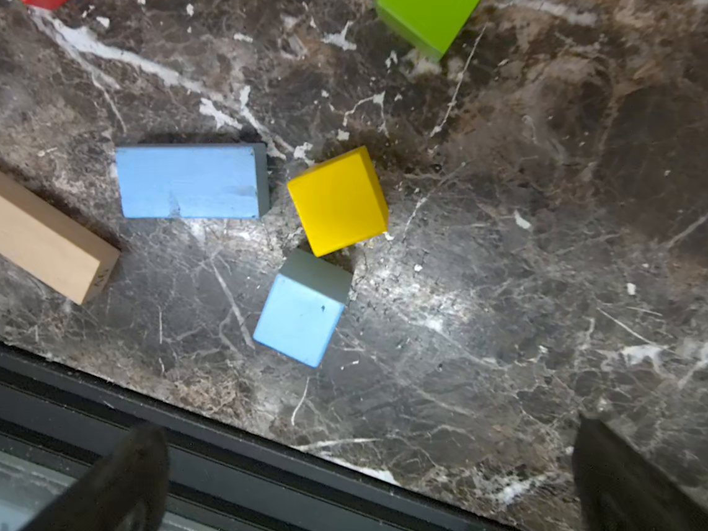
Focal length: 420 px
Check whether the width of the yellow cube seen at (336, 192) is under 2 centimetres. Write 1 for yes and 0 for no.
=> 0
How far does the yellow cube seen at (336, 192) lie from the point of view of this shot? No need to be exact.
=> Looks like 15 centimetres.
